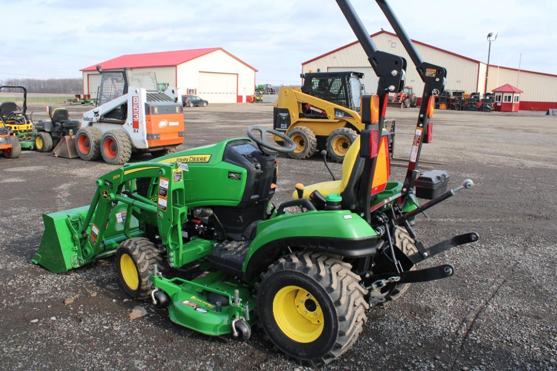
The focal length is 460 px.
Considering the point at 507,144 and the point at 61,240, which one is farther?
the point at 507,144

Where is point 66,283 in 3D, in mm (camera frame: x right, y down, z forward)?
(-2012, 926, 4320)

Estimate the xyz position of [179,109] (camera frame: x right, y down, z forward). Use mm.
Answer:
(-2466, -1883, 11375)

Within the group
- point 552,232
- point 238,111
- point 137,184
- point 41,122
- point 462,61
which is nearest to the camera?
point 137,184

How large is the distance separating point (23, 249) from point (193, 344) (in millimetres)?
2983

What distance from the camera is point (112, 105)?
11391 mm

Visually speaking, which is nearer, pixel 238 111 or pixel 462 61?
pixel 238 111

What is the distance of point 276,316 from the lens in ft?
10.3

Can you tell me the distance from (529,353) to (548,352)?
15 centimetres

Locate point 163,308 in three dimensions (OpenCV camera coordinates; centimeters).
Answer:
(-96, 103, 382)

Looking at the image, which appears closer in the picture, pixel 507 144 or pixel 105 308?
pixel 105 308

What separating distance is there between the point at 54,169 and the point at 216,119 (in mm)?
16616

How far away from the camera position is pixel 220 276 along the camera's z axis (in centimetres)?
379

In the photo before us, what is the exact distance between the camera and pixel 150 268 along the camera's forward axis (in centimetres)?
383

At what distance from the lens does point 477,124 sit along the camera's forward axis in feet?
85.0

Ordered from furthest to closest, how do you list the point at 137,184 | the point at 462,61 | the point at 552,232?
the point at 462,61
the point at 552,232
the point at 137,184

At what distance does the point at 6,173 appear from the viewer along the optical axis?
9.97 metres

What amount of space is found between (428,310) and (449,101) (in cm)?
4246

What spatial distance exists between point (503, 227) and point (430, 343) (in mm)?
3568

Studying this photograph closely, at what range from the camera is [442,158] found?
12508 mm

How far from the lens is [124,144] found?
35.8 feet

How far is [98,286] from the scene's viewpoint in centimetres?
427

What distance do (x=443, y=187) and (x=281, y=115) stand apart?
9505mm
